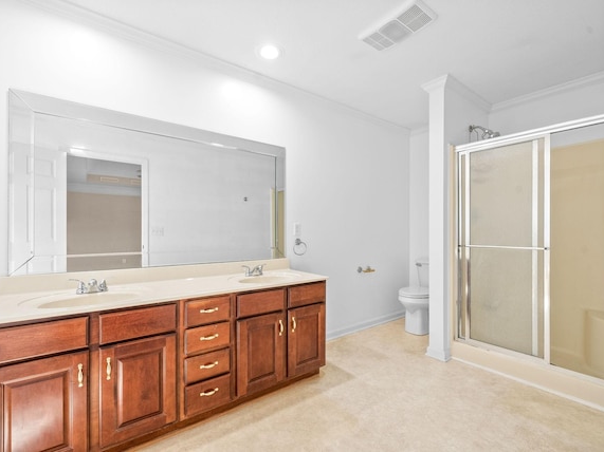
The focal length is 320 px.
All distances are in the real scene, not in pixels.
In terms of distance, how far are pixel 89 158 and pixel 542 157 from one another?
321 centimetres

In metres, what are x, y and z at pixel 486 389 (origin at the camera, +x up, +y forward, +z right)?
(-1.19, 2.33, 1.34)

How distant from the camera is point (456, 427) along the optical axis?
1.89m

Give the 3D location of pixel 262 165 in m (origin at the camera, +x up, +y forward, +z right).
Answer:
(0.54, 2.80, -0.35)

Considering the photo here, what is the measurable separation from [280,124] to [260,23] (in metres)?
0.92

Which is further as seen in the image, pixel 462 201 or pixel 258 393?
pixel 462 201

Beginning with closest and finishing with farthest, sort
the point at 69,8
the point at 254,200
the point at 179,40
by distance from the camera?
1. the point at 69,8
2. the point at 179,40
3. the point at 254,200

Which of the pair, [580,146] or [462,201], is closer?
[580,146]

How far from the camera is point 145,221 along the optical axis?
2191 millimetres

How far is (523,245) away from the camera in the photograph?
99.8 inches

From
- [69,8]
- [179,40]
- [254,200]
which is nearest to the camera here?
[69,8]

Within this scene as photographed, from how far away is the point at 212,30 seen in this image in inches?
84.0

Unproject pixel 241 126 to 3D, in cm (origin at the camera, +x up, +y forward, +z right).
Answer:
(85, 266, -52)

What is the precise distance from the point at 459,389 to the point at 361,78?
264cm

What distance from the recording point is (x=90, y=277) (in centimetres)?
194

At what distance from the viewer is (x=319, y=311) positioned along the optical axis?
2.46m

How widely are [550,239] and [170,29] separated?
311 cm

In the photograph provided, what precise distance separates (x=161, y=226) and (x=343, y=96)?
2.16 meters

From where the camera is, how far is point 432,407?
2093mm

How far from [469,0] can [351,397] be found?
2.64 meters

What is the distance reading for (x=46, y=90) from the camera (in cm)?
184

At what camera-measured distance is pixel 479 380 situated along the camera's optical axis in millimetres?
2457

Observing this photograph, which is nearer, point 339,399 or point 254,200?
point 339,399
